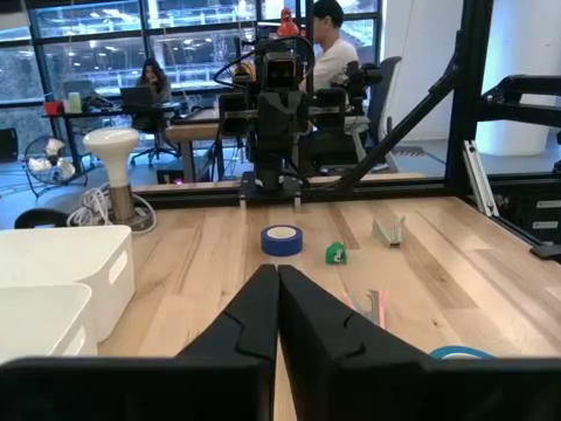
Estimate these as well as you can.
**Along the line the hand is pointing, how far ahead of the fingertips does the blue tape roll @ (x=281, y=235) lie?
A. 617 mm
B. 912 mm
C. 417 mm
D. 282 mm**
C

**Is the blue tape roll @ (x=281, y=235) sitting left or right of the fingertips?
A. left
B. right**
B

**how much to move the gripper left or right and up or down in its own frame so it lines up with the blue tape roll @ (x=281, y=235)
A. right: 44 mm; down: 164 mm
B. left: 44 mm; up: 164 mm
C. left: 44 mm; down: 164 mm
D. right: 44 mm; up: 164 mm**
A

